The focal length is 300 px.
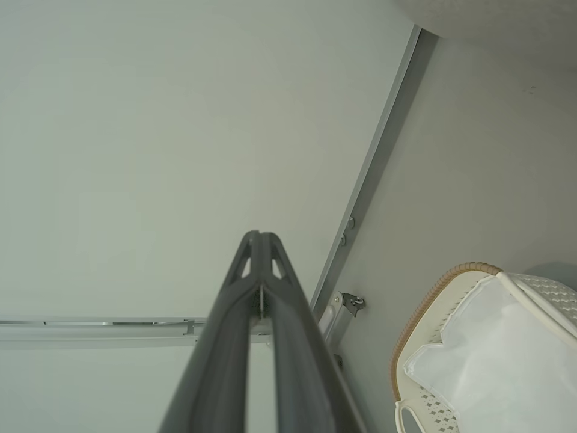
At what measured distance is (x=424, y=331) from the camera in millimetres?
491

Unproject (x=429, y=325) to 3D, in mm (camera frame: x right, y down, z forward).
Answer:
(216, 169, 484)

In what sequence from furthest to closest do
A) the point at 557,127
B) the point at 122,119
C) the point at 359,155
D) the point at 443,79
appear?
the point at 359,155 → the point at 443,79 → the point at 122,119 → the point at 557,127

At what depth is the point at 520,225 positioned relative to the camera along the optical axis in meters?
0.494

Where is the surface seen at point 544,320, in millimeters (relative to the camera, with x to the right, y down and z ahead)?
(237, 97, 297)

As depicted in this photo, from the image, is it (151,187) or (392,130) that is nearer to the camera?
(151,187)

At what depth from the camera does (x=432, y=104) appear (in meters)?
0.679

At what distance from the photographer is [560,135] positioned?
44.7cm

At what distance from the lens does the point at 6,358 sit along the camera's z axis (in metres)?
0.620

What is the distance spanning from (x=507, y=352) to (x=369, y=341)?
42.6 centimetres

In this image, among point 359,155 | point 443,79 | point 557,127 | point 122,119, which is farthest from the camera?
point 359,155

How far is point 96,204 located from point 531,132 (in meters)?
0.849

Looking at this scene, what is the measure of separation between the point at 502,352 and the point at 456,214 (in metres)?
0.250

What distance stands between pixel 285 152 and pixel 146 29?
374mm

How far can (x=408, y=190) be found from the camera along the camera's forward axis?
0.736 meters

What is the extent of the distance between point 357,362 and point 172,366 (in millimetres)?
518

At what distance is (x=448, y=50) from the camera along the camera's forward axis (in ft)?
2.105

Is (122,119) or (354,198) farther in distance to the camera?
(354,198)

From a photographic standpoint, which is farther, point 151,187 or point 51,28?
point 151,187

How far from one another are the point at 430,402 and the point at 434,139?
499 mm

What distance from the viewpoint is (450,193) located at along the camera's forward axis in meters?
0.622

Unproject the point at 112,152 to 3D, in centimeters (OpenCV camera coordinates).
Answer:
(-38.6, -14.1, 60.6)

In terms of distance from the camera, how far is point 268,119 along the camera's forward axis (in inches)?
25.73
